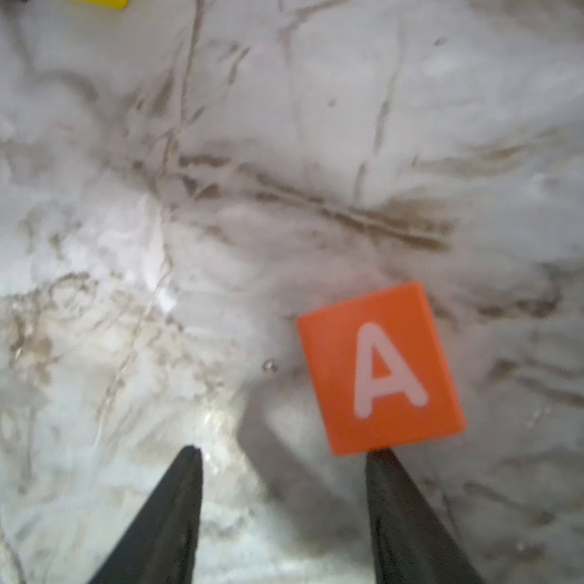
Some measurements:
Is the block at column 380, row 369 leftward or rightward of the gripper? Relative to the end effector, the block at column 380, row 369 falls on the right.
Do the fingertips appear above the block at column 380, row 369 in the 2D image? No.
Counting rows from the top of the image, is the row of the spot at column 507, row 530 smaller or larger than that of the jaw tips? The row number is larger for the spot at column 507, row 530.
